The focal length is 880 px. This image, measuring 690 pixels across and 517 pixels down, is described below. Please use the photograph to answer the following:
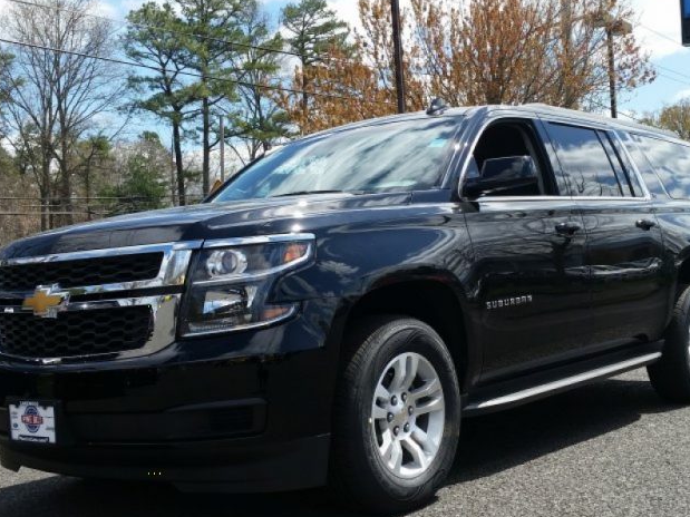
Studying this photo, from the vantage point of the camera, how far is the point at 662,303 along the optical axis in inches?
226

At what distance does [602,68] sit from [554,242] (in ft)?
66.4

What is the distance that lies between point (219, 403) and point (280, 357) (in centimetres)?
28

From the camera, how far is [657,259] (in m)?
5.70

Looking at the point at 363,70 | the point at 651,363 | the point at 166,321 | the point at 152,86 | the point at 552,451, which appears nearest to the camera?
the point at 166,321

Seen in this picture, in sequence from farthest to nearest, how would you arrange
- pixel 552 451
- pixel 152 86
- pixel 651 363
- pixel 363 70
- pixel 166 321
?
pixel 152 86 > pixel 363 70 > pixel 651 363 > pixel 552 451 > pixel 166 321

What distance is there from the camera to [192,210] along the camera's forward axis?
13.1ft

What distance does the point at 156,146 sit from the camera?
172ft

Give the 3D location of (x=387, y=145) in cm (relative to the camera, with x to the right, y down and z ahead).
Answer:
(24, -63, 485)

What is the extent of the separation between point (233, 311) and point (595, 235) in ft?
8.69

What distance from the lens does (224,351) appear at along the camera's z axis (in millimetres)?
3278

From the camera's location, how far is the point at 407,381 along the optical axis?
3.86 meters

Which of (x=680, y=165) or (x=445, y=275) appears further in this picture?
(x=680, y=165)

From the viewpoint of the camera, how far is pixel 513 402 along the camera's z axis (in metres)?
4.41

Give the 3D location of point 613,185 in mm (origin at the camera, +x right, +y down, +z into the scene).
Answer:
(1757, -478, 5680)

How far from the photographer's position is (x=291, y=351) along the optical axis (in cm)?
334

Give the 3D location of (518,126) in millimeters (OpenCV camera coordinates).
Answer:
(1018, -773, 5093)

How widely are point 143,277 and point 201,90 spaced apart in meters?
48.3

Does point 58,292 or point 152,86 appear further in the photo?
point 152,86

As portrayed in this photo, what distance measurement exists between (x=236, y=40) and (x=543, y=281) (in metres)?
48.7

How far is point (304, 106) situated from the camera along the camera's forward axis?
26971 mm

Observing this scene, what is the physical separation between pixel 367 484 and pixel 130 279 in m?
1.25

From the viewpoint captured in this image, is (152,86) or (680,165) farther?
(152,86)
